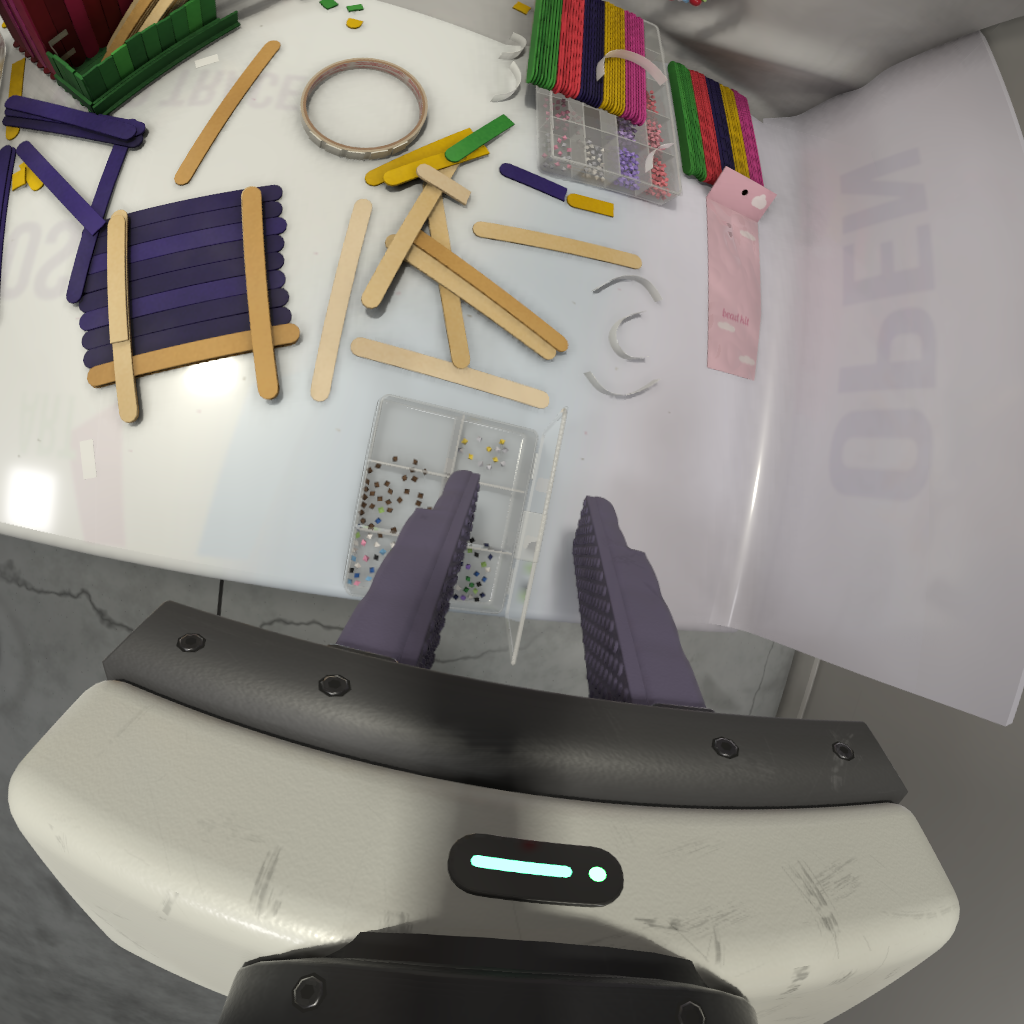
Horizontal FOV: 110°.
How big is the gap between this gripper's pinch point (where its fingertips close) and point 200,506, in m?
0.16

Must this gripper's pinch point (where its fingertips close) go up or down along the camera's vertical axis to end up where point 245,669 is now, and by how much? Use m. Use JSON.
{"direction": "down", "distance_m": 0.023}

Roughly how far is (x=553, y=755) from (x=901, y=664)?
0.28m

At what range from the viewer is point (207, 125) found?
0.20m

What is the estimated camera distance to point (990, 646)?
18.8 cm

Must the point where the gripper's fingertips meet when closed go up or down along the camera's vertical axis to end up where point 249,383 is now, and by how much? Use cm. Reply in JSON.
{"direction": "up", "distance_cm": 6.3}

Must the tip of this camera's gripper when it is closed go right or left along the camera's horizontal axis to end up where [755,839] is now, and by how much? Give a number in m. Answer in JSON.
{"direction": "right", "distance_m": 0.025}

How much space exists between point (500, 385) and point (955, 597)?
0.28 m

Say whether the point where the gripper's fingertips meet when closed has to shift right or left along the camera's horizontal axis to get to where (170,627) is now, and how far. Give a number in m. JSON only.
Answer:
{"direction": "left", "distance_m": 0.060}

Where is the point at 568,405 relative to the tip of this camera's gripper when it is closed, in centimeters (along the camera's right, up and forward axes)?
(2.7, 6.2, 9.3)

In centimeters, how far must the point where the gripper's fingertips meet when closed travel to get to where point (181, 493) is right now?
17.0

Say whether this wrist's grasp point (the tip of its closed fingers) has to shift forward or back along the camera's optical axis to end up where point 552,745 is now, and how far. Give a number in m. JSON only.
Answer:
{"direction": "back", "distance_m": 0.141}

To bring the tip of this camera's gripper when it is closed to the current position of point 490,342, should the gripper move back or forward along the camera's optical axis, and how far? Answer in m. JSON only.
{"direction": "forward", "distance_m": 0.072}

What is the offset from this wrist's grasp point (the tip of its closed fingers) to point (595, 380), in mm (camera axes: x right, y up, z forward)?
(42, 76, 91)

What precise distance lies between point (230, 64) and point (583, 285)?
0.853 feet

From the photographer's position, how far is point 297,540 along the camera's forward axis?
0.25 m

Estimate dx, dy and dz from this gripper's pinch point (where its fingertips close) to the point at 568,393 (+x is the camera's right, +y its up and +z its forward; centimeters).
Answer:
(2.7, 6.9, 9.3)

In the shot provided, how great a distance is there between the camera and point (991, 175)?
0.606 ft

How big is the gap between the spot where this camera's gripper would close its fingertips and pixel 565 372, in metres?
0.12

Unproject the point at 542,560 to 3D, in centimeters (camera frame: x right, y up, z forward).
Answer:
(1.8, -2.8, 30.5)
